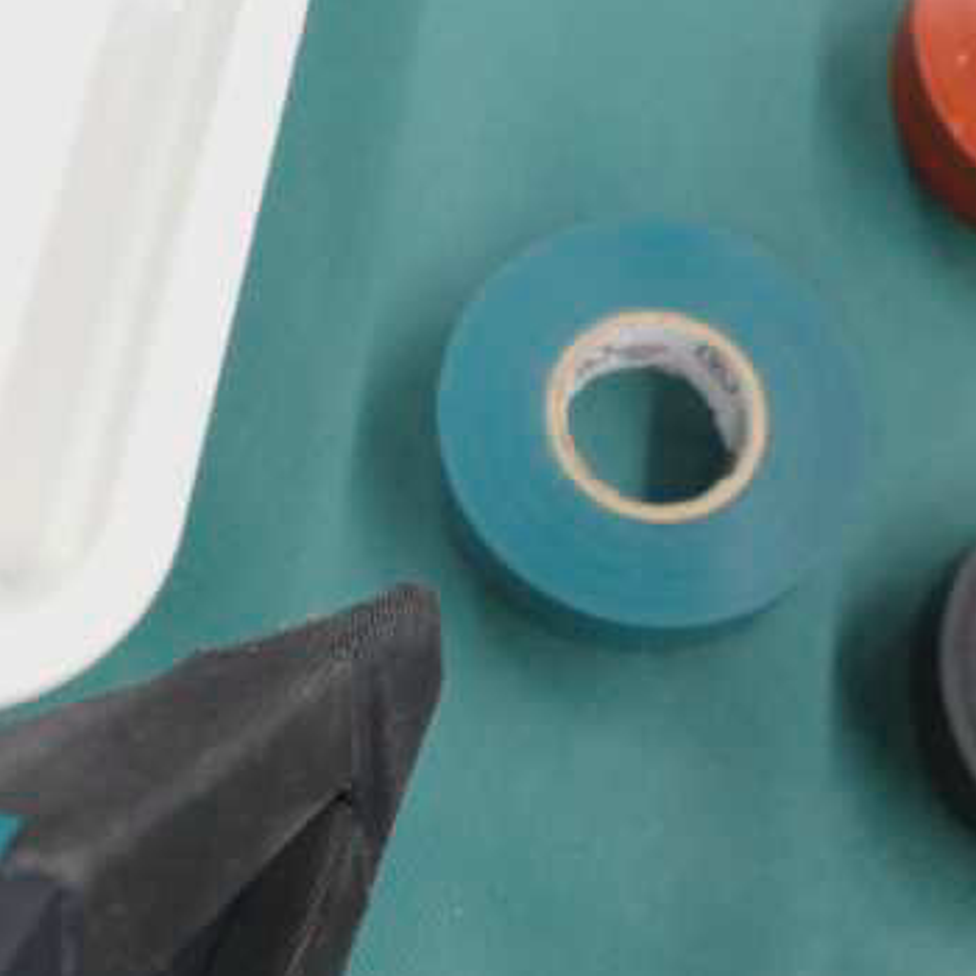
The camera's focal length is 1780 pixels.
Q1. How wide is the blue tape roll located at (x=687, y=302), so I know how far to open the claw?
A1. Approx. 2.8 inches.

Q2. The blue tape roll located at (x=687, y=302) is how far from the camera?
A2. Approx. 11.8 inches.

